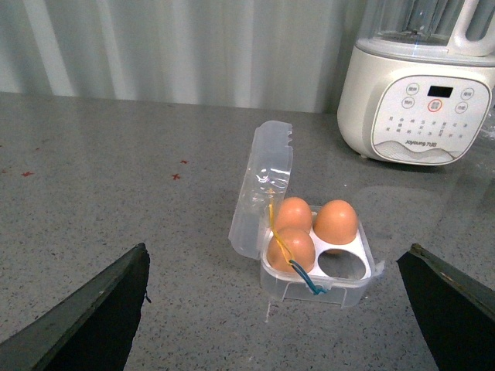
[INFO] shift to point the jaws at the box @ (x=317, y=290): 48 mm to the right, 126 mm down
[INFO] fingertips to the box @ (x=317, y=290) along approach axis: 98 mm
